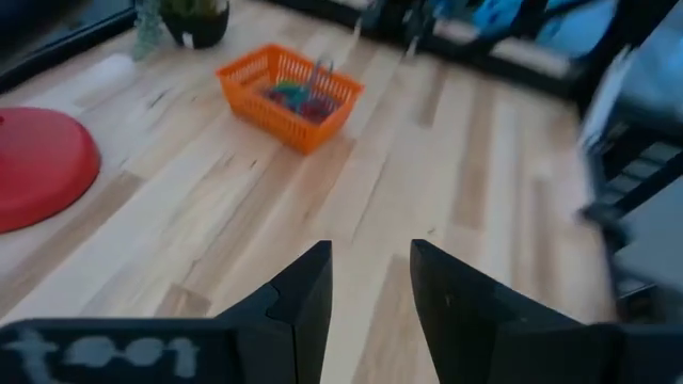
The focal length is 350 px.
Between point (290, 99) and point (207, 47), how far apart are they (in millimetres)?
197

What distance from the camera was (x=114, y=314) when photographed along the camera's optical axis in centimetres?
27.4

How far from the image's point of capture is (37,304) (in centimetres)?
26.9

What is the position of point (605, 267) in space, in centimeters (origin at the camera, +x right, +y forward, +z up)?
(29.8, 38.8, -8.2)

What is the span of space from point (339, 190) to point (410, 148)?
0.128 meters

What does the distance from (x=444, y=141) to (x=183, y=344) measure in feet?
1.597

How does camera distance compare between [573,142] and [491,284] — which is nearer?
[491,284]

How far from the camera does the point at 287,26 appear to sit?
629 millimetres

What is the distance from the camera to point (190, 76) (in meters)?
0.486

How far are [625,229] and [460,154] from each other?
220 millimetres

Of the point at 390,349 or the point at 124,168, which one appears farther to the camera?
the point at 124,168

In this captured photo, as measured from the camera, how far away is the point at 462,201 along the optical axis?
0.418 metres

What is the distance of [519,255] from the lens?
38.0 cm

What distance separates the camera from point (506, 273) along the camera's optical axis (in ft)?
1.184

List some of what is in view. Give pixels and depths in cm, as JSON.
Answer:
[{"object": "bin", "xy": [283, 111], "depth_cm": 38.6}]

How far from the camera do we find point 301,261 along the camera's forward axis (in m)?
0.088

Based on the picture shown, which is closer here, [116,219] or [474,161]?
[116,219]

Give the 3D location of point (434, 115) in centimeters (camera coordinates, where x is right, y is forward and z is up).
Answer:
(13.8, 52.3, 12.1)
